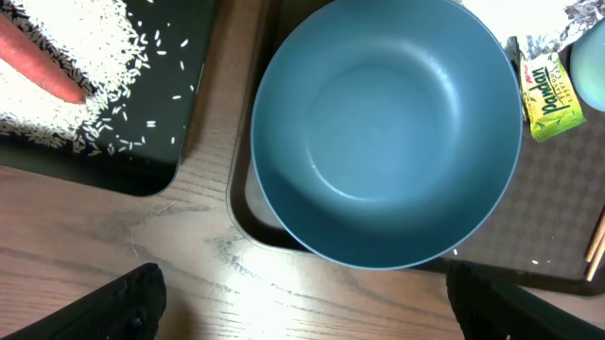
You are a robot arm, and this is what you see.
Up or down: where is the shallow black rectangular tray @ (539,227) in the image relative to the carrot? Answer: Down
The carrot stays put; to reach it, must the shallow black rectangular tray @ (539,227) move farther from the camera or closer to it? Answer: Closer
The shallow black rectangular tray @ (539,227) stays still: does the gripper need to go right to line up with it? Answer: Yes
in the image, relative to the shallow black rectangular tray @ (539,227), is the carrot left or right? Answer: Left
